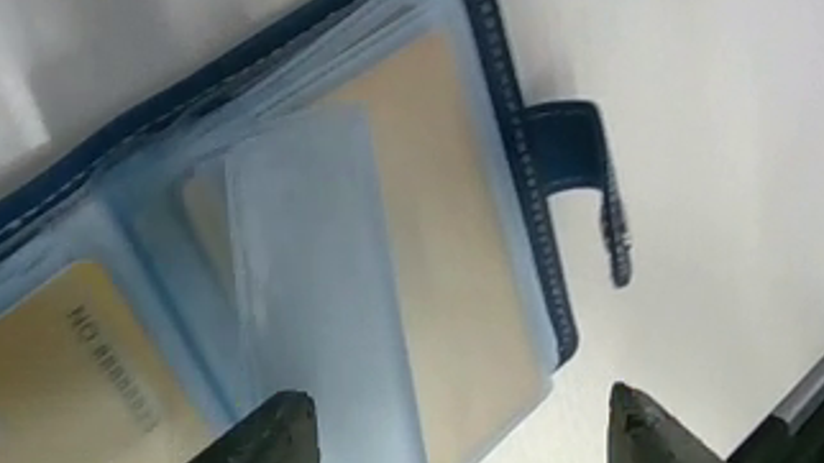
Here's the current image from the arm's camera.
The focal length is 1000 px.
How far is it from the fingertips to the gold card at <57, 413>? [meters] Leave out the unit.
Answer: 0.059
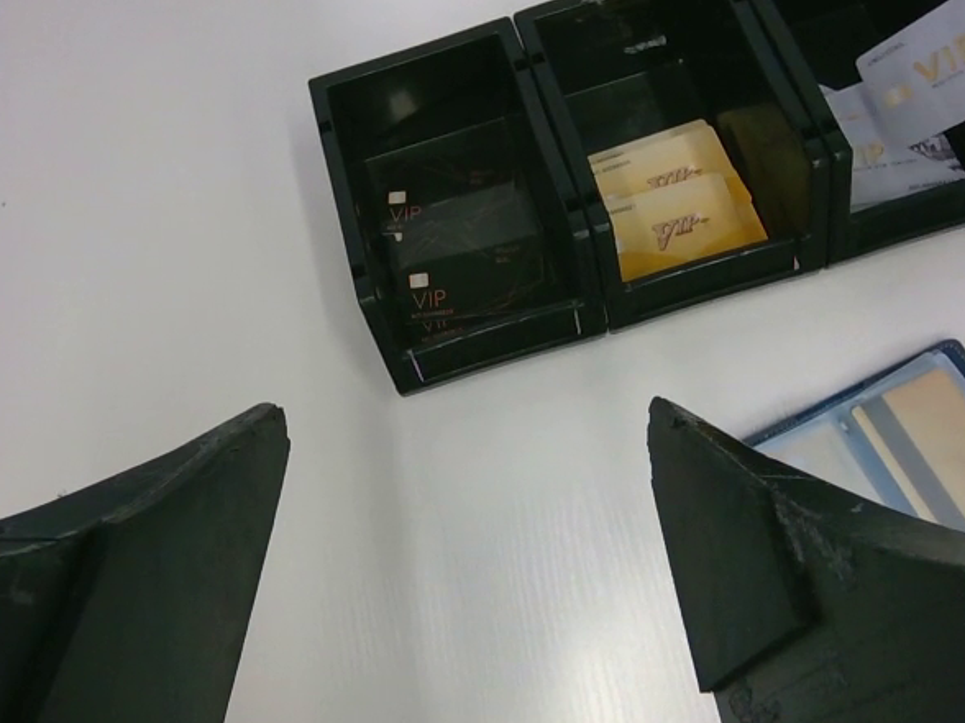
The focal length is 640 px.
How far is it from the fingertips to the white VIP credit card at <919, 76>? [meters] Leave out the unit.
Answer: 0.351
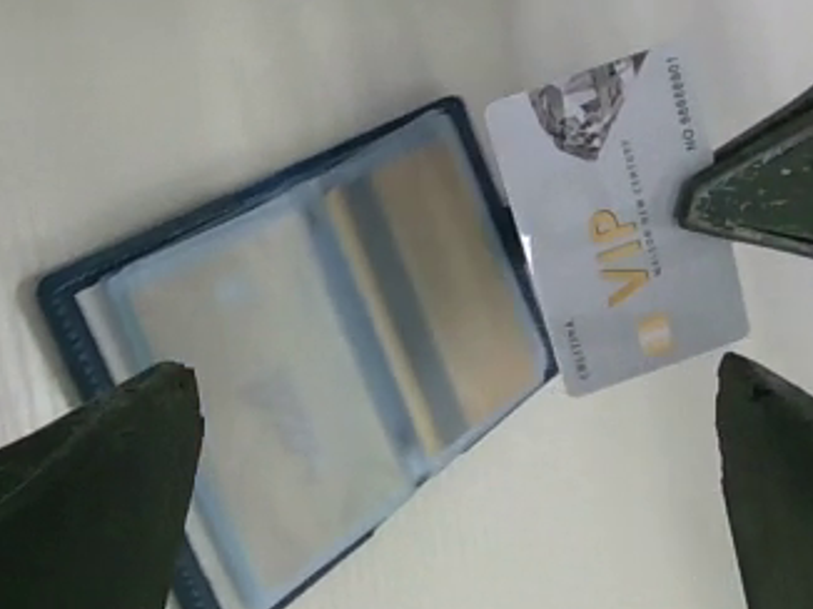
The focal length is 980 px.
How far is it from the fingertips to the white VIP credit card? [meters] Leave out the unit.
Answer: 0.112
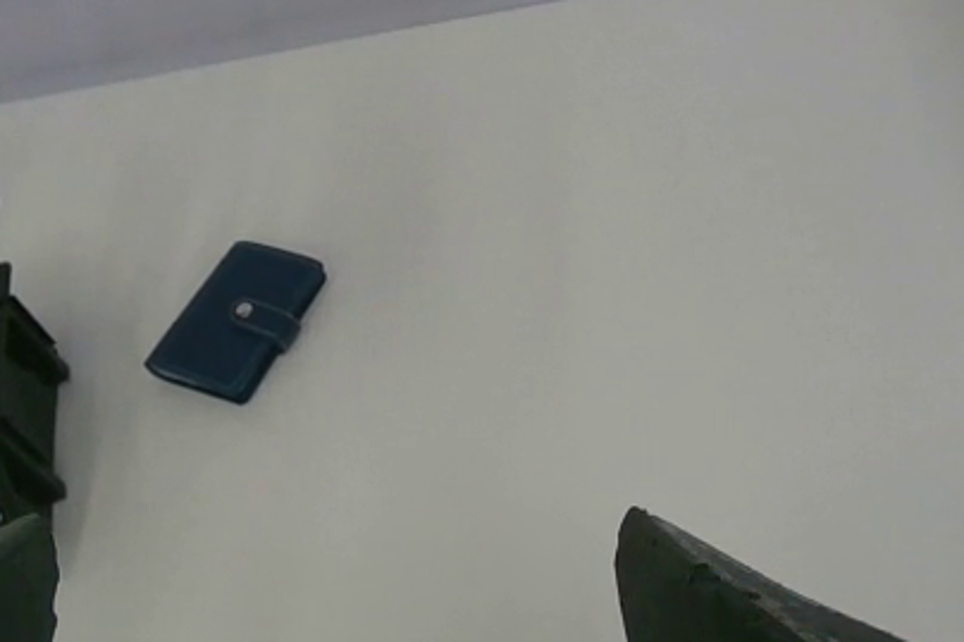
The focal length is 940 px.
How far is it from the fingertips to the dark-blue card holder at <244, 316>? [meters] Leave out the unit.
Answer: 0.425
